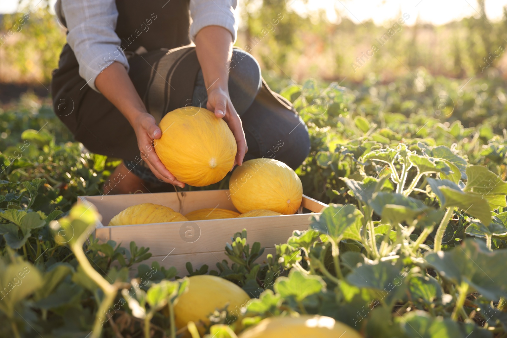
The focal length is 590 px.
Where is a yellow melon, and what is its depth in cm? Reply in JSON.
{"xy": [195, 146], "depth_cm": 130.8}
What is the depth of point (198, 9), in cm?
158.3
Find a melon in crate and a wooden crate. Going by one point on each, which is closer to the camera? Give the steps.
Melon in crate: at (266, 187), depth ≈ 138.2 cm
Wooden crate: at (195, 232), depth ≈ 119.1 cm
Depths: 119.1 < 138.2
Closer: wooden crate
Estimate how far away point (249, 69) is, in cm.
158.3
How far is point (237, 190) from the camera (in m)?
1.422
